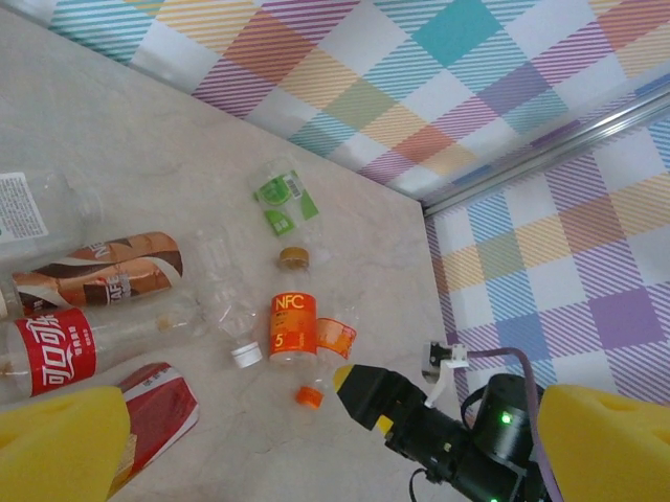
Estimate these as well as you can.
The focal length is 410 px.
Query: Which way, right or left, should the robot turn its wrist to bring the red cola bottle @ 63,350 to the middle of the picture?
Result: left
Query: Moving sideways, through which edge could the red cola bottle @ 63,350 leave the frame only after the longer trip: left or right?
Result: right
